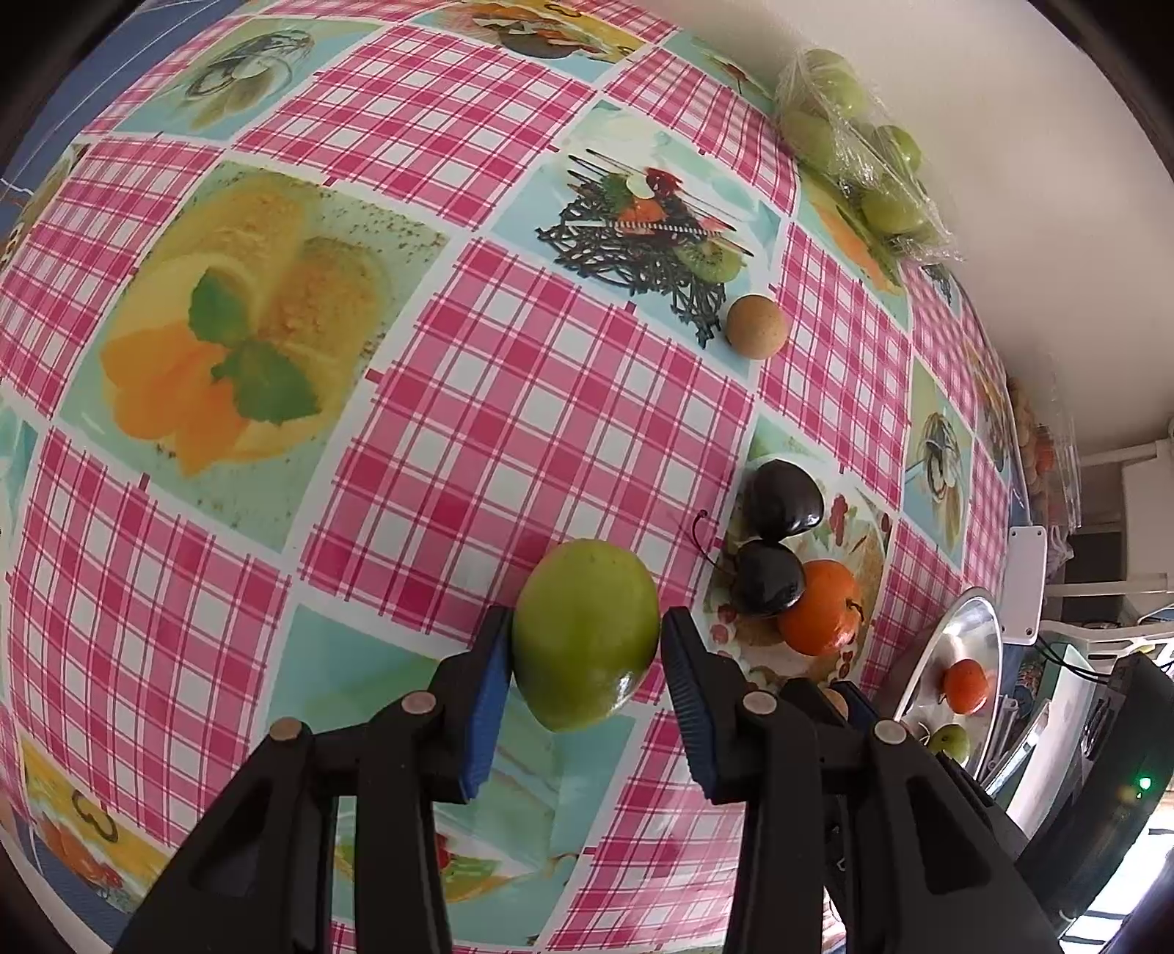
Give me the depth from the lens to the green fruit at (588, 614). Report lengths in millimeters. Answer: Its depth is about 105 millimetres.
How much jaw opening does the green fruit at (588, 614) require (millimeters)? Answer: The green fruit at (588, 614): about 37 millimetres.
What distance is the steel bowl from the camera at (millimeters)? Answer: It's 162 millimetres away.
